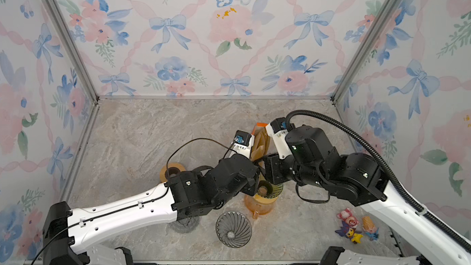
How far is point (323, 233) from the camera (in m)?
0.846
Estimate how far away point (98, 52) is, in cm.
109.1
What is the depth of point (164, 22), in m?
0.997
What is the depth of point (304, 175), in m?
0.516
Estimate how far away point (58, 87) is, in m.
0.982
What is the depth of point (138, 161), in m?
1.018
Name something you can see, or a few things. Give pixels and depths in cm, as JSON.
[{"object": "clear glass dripper", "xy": [234, 230], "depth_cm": 82.3}, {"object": "colourful toy figure", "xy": [348, 229], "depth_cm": 82.1}]
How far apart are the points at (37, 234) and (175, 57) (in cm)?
84.0
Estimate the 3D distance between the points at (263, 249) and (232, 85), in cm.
73.6
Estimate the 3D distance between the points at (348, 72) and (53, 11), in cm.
124.1
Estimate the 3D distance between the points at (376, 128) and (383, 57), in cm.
27.5
